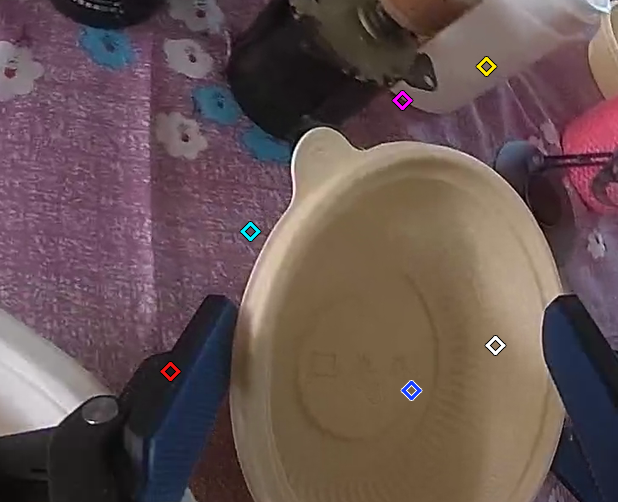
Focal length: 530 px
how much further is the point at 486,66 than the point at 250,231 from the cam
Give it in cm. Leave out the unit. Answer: 3.2
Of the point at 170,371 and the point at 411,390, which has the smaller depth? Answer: point at 170,371
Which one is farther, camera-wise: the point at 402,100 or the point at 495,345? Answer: point at 402,100
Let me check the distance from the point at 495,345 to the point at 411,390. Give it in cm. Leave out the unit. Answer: 3.8
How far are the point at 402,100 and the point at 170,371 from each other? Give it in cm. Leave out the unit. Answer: 19.7
